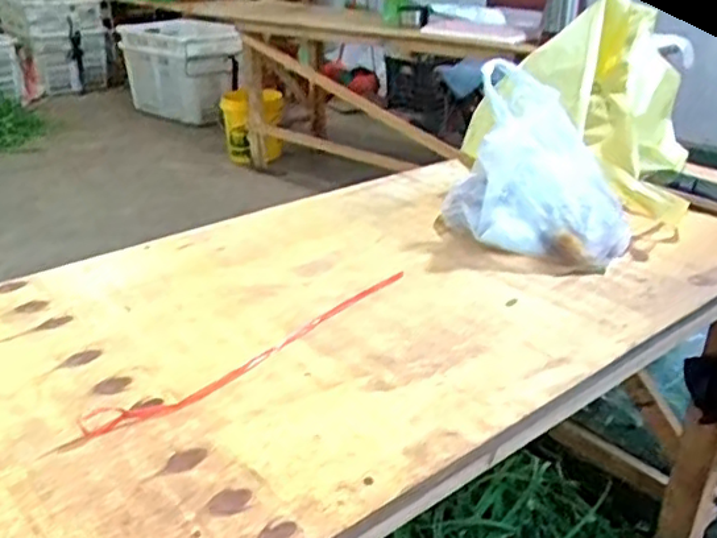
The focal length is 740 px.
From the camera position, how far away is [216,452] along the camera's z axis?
1.575 feet

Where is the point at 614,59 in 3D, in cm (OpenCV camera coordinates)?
(36.8, -30.0, 106.0)

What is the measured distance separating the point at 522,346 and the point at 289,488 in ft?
0.79

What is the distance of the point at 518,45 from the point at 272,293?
177.8 centimetres

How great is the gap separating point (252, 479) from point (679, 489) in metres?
0.77

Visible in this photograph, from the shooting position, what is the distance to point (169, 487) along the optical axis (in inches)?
17.82

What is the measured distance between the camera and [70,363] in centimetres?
58.2

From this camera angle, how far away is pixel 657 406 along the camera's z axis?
1071mm

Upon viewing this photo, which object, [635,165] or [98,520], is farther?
[635,165]

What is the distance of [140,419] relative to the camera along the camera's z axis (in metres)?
0.51

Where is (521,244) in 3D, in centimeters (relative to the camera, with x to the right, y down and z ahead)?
(16.7, -2.5, 75.9)

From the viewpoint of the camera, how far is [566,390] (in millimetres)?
556

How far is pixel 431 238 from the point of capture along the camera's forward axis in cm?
80.6

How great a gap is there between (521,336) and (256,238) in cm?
32.9

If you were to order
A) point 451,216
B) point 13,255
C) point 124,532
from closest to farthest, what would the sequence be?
point 124,532
point 451,216
point 13,255

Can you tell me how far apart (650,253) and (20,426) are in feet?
1.97

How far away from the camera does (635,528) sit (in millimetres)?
1125

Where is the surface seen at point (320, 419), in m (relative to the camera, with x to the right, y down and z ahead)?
(-0.026, 0.105, 0.514)

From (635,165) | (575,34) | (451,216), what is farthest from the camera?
(575,34)

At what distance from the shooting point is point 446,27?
2.42m

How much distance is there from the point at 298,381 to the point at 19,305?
286 mm

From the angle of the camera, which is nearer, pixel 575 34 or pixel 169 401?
pixel 169 401

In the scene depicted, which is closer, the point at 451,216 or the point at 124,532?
the point at 124,532
